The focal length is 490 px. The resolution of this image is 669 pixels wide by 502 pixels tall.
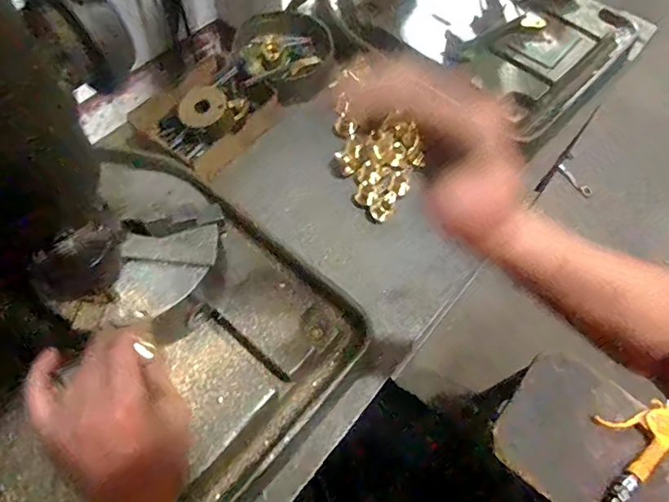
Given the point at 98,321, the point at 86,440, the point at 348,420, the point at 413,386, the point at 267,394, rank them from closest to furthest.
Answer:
the point at 86,440, the point at 98,321, the point at 267,394, the point at 348,420, the point at 413,386

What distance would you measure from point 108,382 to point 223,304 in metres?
0.187

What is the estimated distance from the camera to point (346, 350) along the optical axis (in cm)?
51.0

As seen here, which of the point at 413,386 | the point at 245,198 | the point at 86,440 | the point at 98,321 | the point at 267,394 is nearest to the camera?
the point at 86,440

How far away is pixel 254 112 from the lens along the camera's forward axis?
692mm

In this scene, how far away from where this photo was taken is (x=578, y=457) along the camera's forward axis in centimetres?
73.0

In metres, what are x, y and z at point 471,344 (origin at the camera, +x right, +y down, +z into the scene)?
(0.344, 0.234, 1.216)

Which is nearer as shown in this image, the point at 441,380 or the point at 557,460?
the point at 557,460

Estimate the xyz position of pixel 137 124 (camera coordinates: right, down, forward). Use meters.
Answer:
(-0.255, -0.164, 0.627)

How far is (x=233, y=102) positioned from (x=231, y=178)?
10.8cm

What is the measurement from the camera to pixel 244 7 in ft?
4.364

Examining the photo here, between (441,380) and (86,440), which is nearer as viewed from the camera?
(86,440)

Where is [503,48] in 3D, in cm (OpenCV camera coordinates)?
(24.2, -29.0, 69.3)

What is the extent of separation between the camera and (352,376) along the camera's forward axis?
0.529m

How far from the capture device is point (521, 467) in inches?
28.59

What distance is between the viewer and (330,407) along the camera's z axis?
1.662 ft

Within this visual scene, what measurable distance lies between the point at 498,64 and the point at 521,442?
1.851 feet

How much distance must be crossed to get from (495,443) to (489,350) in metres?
0.472

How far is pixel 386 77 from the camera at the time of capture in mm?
724

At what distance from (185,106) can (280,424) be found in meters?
0.431

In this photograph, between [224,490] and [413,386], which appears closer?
[224,490]

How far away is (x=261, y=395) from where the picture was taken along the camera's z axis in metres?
0.451

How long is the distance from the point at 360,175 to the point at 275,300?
241 mm
